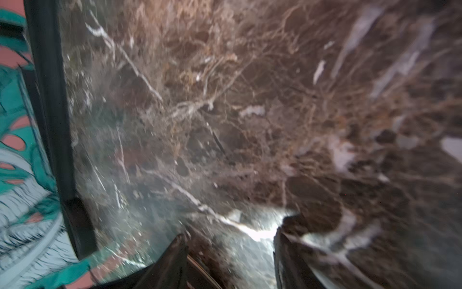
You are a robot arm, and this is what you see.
### vertical offset, wrist-cam image, gripper line to the black frame post @ (49, 100)
In m, please. Count down as positive.
-0.027

### Give the along-axis distance from the fingertip plane to the black frame post @ (49, 100). In m, please.
0.244

